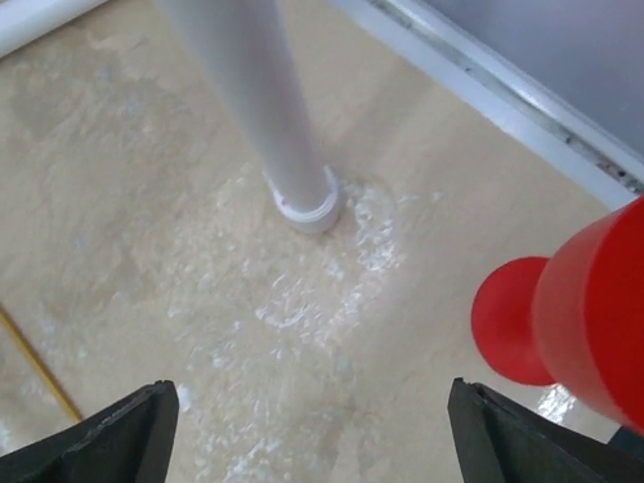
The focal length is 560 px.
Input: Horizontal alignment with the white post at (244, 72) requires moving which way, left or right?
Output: left
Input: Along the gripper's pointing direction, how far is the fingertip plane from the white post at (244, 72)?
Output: approx. 6.1 centimetres
